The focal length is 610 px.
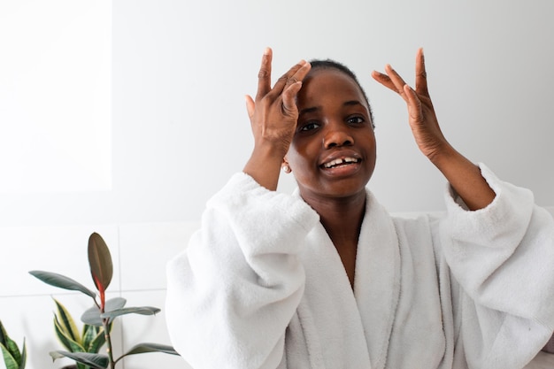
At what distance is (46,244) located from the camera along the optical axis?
184cm

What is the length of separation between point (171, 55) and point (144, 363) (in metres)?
0.96

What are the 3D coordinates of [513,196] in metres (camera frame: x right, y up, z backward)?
(0.36, -0.02, -0.93)

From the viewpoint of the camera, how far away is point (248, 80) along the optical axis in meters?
1.83

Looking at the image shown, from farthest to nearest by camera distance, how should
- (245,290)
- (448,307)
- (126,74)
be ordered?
1. (126,74)
2. (448,307)
3. (245,290)

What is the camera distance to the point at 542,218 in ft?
3.10

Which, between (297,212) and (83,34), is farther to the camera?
(83,34)

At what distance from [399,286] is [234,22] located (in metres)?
1.09

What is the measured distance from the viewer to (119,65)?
1813 mm

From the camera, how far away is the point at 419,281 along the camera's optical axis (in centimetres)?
103

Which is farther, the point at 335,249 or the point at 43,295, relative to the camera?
the point at 43,295

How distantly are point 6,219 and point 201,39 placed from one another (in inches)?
31.6

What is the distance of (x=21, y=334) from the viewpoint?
73.3 inches

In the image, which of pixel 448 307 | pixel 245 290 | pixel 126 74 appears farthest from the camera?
pixel 126 74

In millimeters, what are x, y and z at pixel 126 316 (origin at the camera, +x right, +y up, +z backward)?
(-468, -411, -1890)

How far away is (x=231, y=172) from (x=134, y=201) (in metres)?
0.31

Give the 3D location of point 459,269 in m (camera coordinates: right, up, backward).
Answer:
(0.29, -0.13, -0.96)

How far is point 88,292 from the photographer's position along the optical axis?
1.61 m

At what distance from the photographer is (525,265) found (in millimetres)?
916

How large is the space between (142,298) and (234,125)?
0.60 m

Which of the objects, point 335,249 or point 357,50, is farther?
point 357,50

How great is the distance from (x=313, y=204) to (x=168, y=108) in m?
0.90

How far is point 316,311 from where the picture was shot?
0.97 meters
